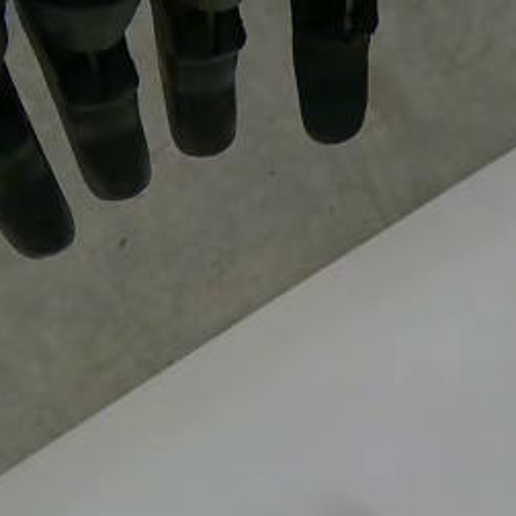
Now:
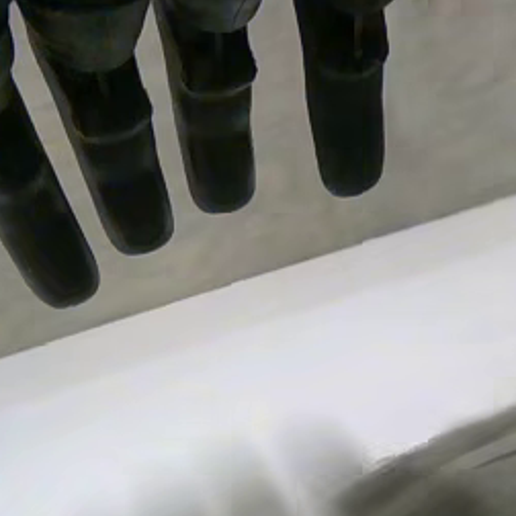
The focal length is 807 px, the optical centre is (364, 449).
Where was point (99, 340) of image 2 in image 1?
[218, 347]
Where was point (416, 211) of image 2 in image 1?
[443, 176]
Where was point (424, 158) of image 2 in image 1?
[441, 129]
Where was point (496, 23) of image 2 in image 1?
out of view
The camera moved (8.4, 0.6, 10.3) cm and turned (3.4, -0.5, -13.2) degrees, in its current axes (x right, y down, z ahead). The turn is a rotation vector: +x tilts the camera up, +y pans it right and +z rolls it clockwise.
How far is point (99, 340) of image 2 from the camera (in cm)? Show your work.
Match in image 1: (218, 347)
Lens distortion: small
Corrected for the turn = (218, 347) rotated by (-3.4, 0.5, 13.2) degrees = (248, 366)
Shift in x = 248 − 99 = 149 px
Pixels from centre = 248 − 364 = -116 px
Depth = (focal length × move right − pixels from centre × move ahead) / shift = (807 × 8.4 − (-116) × 10.3) / 149 = (6778.8 − (-1194.8)) / 149 = 7973.6 / 149 = 53.5 cm
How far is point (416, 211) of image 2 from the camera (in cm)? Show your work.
Match in image 1: (443, 176)
Lens distortion: small
Corrected for the turn = (443, 176) rotated by (-3.4, 0.5, 13.2) degrees = (503, 253)
Shift in x = 503 − 416 = 87 px
Pixels from centre = 503 − 364 = 139 px
Depth = (focal length × move right − pixels from centre × move ahead) / shift = (807 × 8.4 − 139 × 10.3) / 87 = (6778.8 − 1431.7) / 87 = 5347.1 / 87 = 61.5 cm
